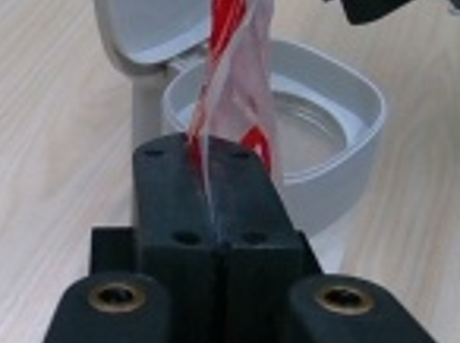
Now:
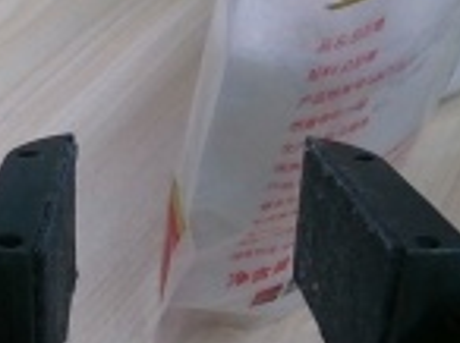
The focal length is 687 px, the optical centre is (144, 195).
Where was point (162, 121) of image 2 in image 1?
out of view
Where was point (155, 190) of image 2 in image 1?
out of view
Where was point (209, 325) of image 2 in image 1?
out of view
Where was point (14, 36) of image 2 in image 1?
out of view
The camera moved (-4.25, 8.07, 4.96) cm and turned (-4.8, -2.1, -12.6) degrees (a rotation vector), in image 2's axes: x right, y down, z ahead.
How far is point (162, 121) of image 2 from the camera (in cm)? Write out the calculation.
In image 1: out of view, so can't triangulate
Estimated depth ≈ 24.7 cm
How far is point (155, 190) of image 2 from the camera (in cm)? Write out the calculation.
In image 1: out of view, so can't triangulate
Estimated depth ≈ 22.8 cm
